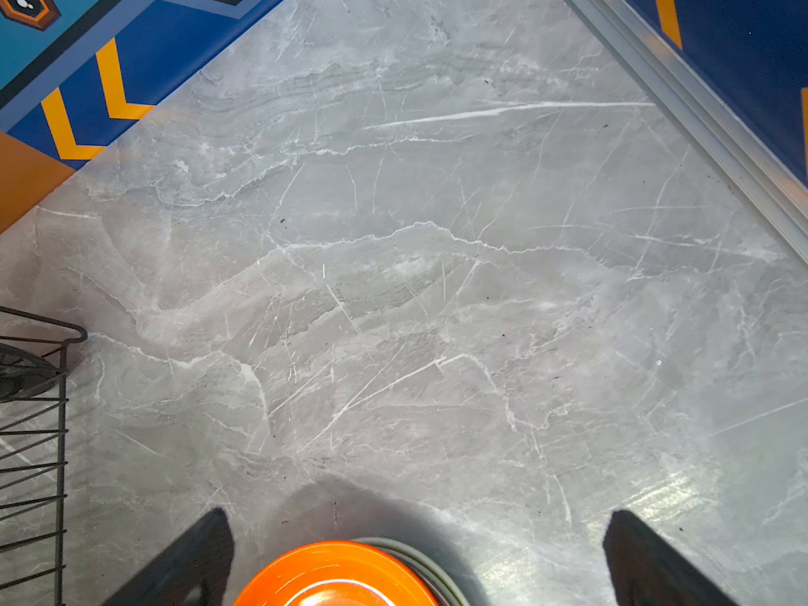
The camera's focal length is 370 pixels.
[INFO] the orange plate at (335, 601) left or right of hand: left
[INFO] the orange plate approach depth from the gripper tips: 0.07m
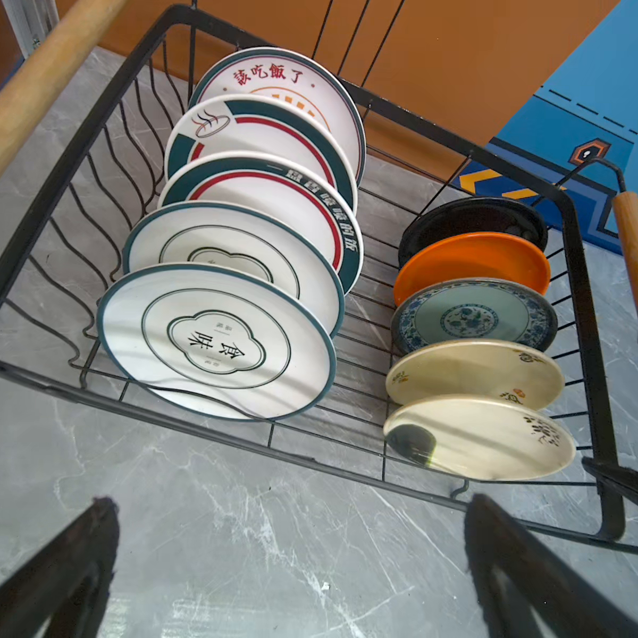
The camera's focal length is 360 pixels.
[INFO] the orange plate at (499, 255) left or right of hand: right
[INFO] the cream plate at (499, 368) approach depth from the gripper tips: 0.21m
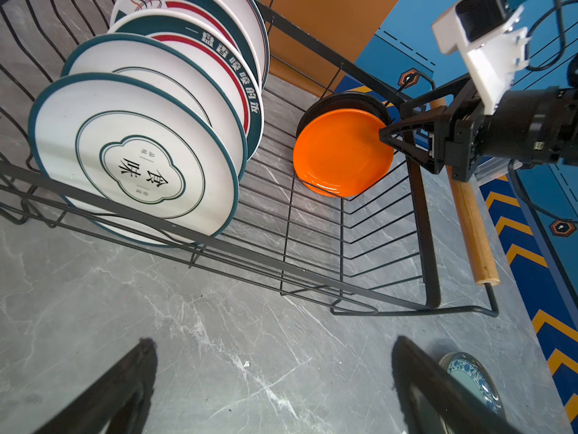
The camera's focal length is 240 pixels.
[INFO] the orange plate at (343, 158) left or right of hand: right
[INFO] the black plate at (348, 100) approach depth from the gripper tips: 0.32m
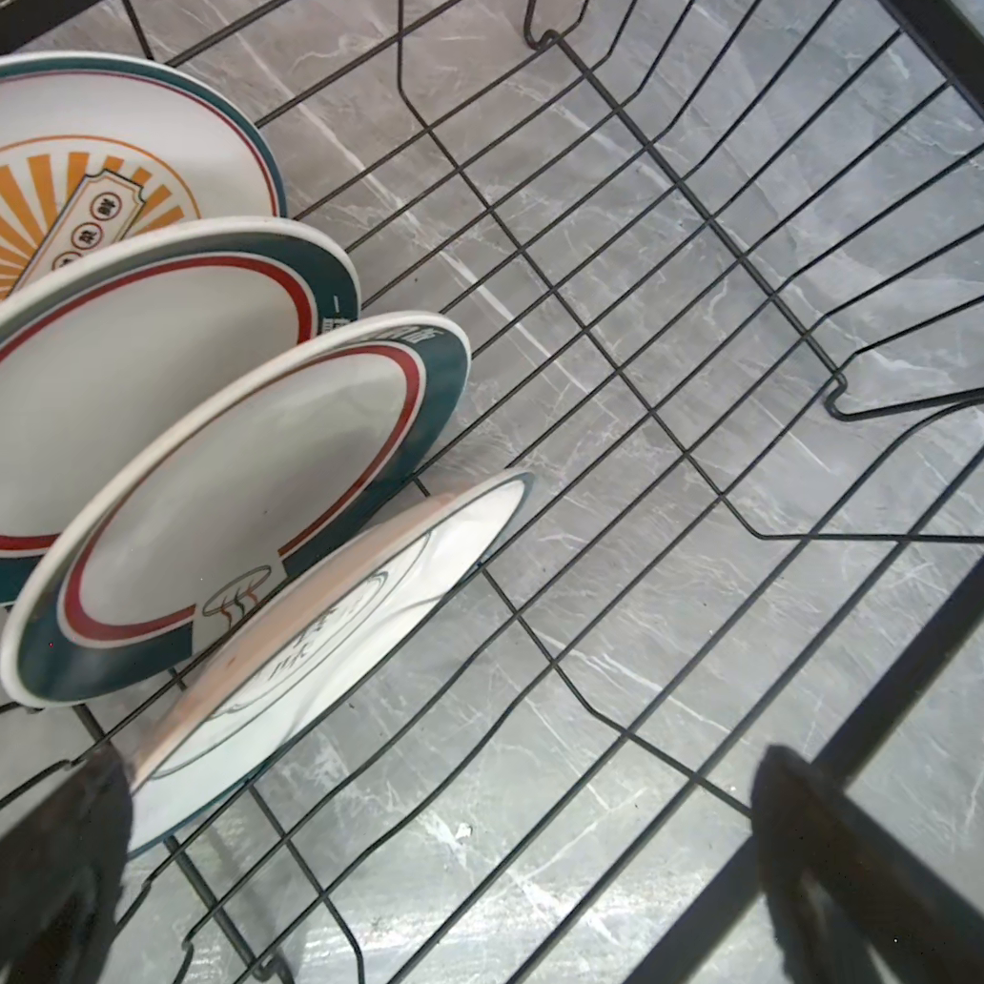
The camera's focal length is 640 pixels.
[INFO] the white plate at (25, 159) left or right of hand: left
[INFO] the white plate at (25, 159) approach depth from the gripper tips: 0.16m
